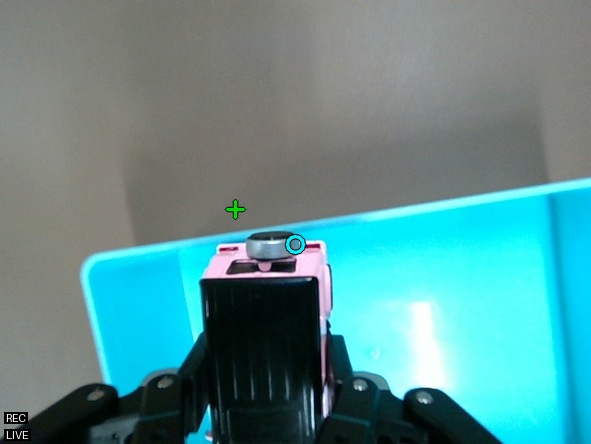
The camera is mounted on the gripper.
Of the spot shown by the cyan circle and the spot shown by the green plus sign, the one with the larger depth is the spot shown by the green plus sign.
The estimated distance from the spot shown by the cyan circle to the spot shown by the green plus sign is 16.2 cm.
